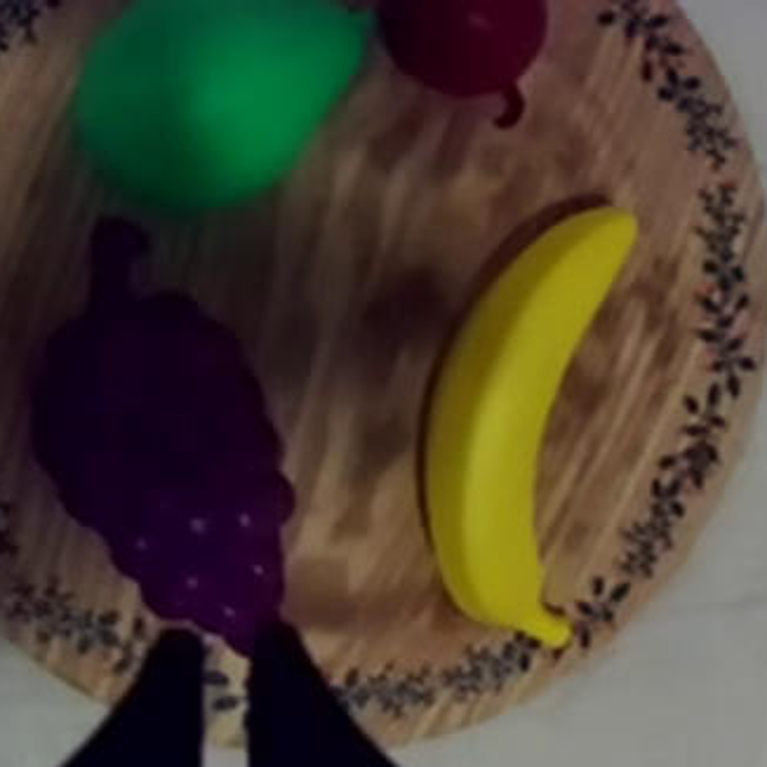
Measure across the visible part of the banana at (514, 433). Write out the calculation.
Real size ~ 12.4 cm
Edges: (484, 623), (548, 230)
Size in the image = sqrt((548 - 484)**2 + (623 - 230)**2) = 398 px
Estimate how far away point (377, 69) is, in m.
0.261
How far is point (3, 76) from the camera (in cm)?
24.0
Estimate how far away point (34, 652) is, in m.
0.279
